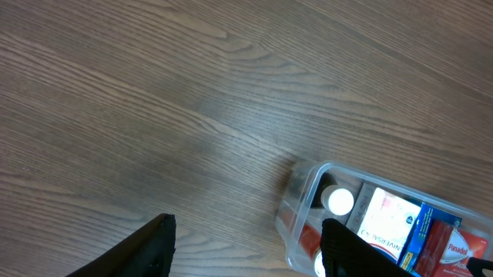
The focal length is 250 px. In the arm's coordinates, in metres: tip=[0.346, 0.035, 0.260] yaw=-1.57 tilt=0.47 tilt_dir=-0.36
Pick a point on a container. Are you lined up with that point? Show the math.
Container: pixel (296, 216)
Where the gripper would land: (213, 158)
Gap right in the picture ~ 0.091 m
Gap up in the picture ~ -0.057 m
Picture right, in the arm's axes = (cos(yaw), sin(yaw)) = (cos(-1.57), sin(-1.57)) = (0.001, -1.000)
Picture up, in the arm's axes = (-sin(yaw), cos(yaw)) = (1.000, 0.001)
Move = gap right * picture right + gap up * picture up = 0.091 * (0.001, -1.000) + (-0.057) * (1.000, 0.001) = (-0.057, -0.091) m
New position = tip + move = (0.346, 0.035) + (-0.057, -0.091) = (0.289, -0.056) m
Distance to move = sqrt((-0.057)**2 + (-0.091)**2) = 0.107 m
Lined up (within 0.02 m)? 0.107 >= 0.02, so no
